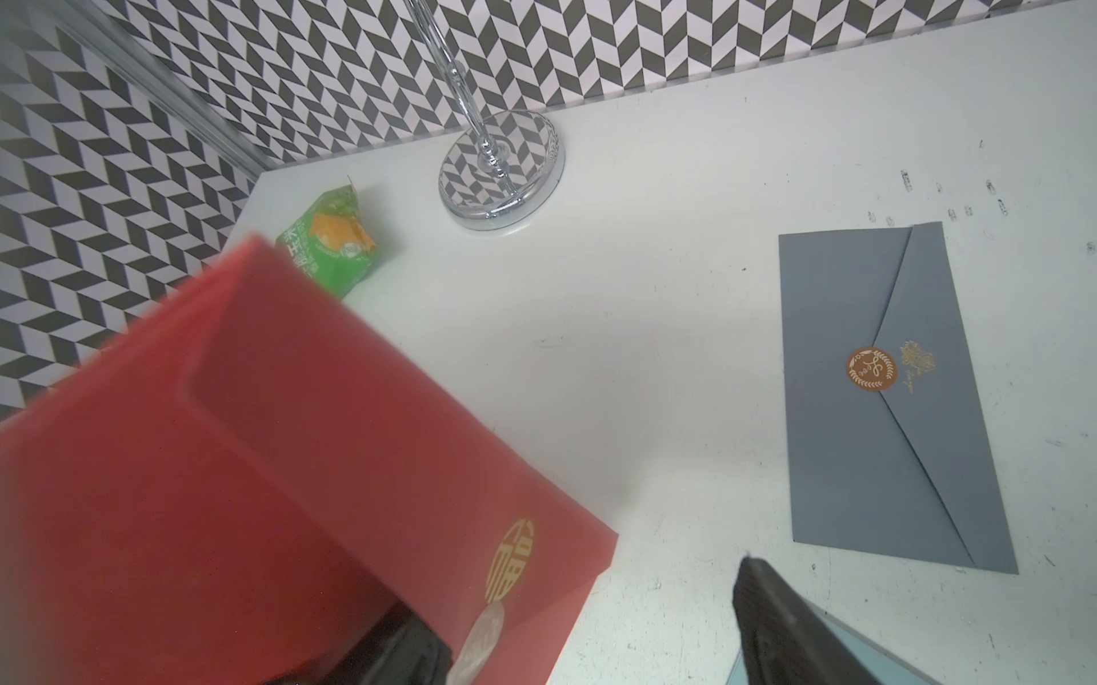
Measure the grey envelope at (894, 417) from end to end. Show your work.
Real size: about 21.6 cm
Edges: (881, 229), (905, 557)
Size in pixels = sqrt((905 - 881)^2 + (557 - 229)^2) = 329 px
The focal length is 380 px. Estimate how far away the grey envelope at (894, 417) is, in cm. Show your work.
Depth = focal length * real size / size in pixels = 380 * 21.6 / 329 = 24.9 cm
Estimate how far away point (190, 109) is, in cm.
50.5
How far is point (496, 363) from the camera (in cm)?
34.4
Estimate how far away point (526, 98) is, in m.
0.458
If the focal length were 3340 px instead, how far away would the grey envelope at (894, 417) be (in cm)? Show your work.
Depth = focal length * real size / size in pixels = 3340 * 21.6 / 329 = 219.3 cm
